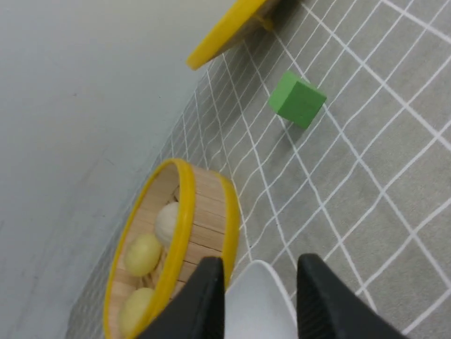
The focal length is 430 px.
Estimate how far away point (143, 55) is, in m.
0.789
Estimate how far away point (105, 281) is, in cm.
91.0
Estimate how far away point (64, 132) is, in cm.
85.7
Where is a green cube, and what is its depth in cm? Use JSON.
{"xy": [296, 100], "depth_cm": 38.9}
